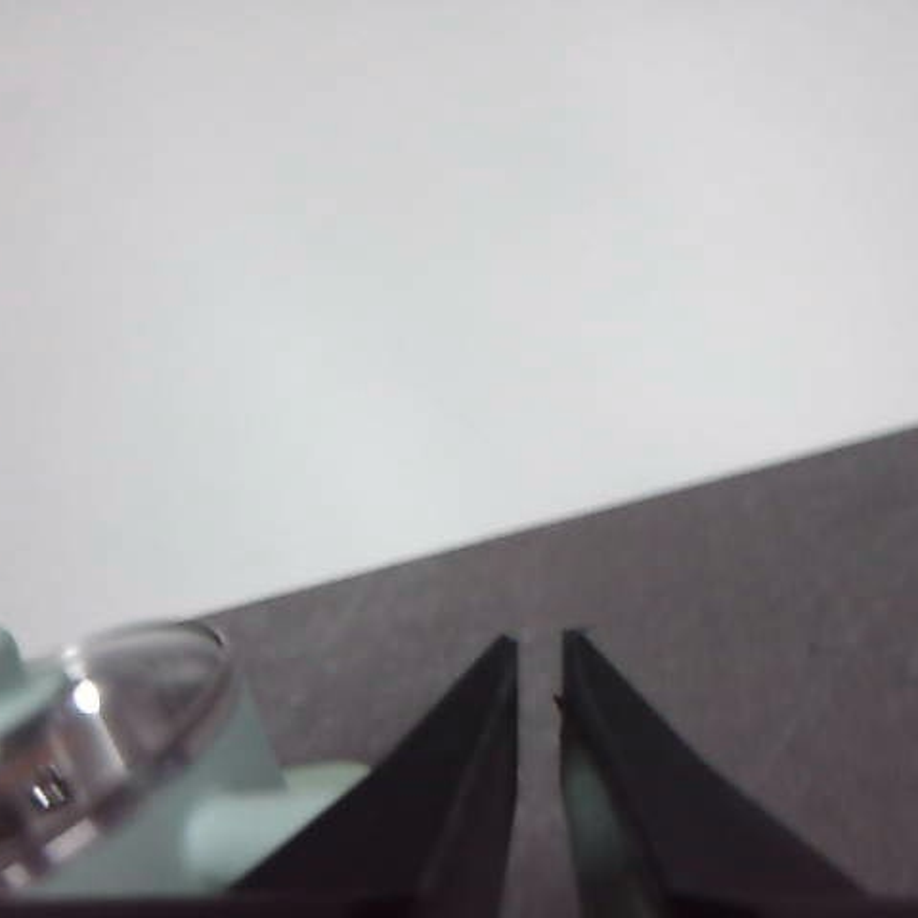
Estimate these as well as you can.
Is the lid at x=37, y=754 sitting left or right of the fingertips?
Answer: It's left for the lid at x=37, y=754.
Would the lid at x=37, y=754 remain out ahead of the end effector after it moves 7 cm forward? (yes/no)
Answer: yes
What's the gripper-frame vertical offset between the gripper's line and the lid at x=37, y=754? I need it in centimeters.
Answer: 13.4 cm down.
